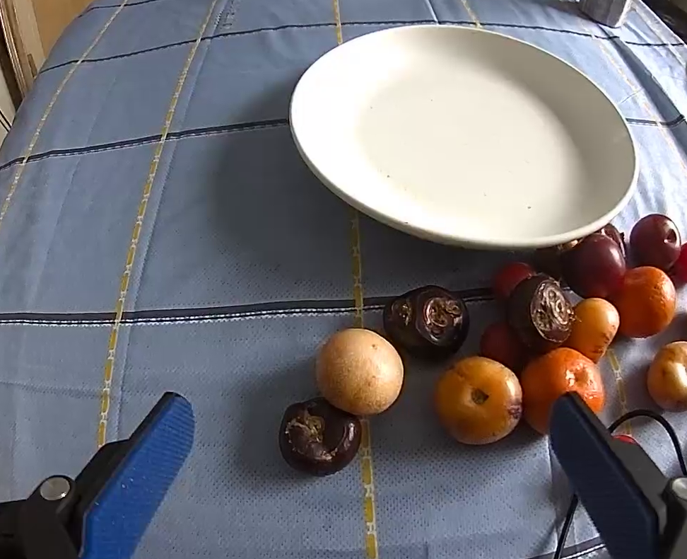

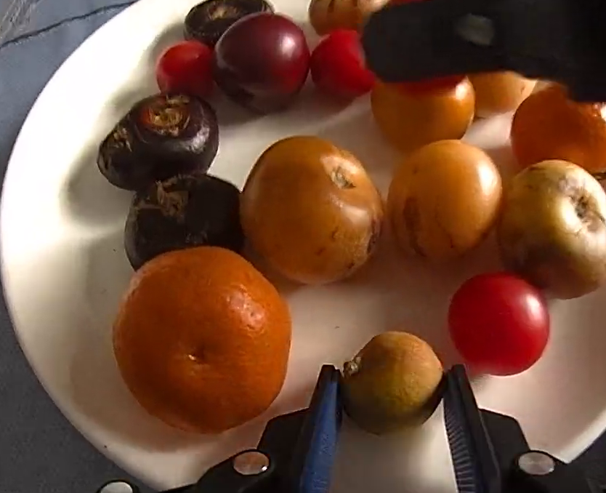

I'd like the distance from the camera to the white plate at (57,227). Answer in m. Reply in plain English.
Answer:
0.146m from the camera.
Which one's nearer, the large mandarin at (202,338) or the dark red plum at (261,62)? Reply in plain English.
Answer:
The large mandarin is closer to the camera.
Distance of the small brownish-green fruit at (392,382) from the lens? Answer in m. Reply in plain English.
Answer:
Maybe 0.106m.
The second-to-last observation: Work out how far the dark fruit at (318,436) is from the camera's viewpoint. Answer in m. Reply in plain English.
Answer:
Somewhere near 0.203m.
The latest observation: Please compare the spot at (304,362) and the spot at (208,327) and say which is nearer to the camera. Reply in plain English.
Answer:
Closer: the spot at (208,327)
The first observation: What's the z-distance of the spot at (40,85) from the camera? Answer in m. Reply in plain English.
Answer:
Somewhere near 0.386m.
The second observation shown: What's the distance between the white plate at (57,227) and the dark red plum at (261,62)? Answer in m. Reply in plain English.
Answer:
Approximately 0.096m.
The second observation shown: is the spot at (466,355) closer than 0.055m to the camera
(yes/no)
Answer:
No.
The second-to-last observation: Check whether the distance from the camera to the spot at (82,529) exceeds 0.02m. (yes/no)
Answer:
Yes.
